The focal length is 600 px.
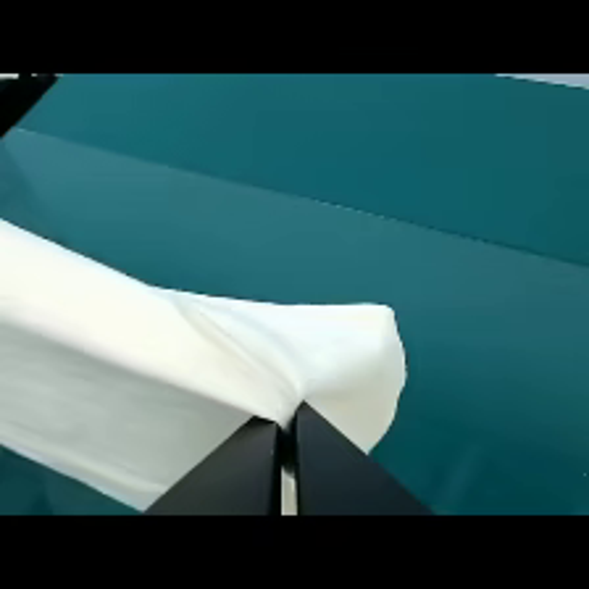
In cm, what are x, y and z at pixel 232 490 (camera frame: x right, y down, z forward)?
(-0.4, 3.0, 11.2)

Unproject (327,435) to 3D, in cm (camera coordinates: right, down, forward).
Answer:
(1.7, 2.5, 13.9)

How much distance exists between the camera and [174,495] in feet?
0.36

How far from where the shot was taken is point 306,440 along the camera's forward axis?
5.39 inches

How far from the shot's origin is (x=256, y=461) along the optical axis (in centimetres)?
12.6

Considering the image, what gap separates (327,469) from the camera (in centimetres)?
12.1

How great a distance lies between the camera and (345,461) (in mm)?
124

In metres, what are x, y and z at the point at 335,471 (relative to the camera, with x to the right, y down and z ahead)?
(0.016, 0.029, 0.119)

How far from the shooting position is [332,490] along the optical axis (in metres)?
0.11

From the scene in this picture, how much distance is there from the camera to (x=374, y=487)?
0.366ft

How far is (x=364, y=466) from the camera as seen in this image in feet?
0.40

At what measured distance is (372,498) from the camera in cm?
10.8
